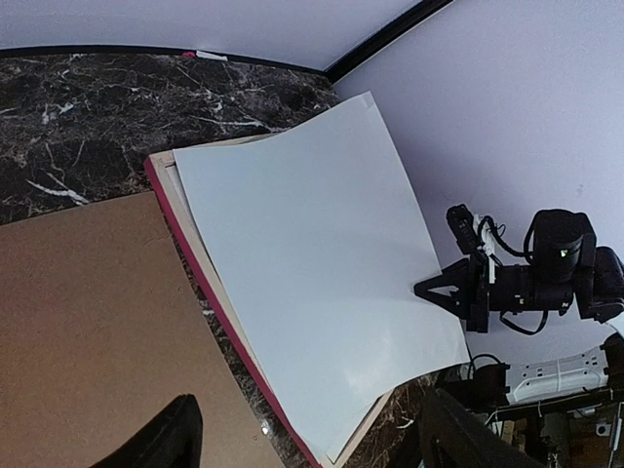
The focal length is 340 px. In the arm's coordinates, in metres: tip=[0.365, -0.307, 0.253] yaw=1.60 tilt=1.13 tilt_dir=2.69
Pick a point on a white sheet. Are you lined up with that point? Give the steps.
White sheet: at (306, 212)
Going straight down, the gripper lands at: (125, 394)
Error right in the picture ~ 0.177 m
Error up in the picture ~ 0.243 m
Picture right, in the arm's axes = (cos(yaw), sin(yaw)) = (cos(1.60), sin(1.60)) = (-0.029, 1.000)
Picture up, in the arm's axes = (-sin(yaw), cos(yaw)) = (-1.000, -0.029)
Move = error right * picture right + error up * picture up = 0.177 * (-0.029, 1.000) + 0.243 * (-1.000, -0.029) = (-0.248, 0.170) m
Goal = tip + move = (0.365, -0.307) + (-0.248, 0.170) = (0.117, -0.137) m
Distance to move = sqrt((-0.248)**2 + 0.170**2) = 0.301 m
Lined up (within 0.02 m)? 0.301 >= 0.02, so no
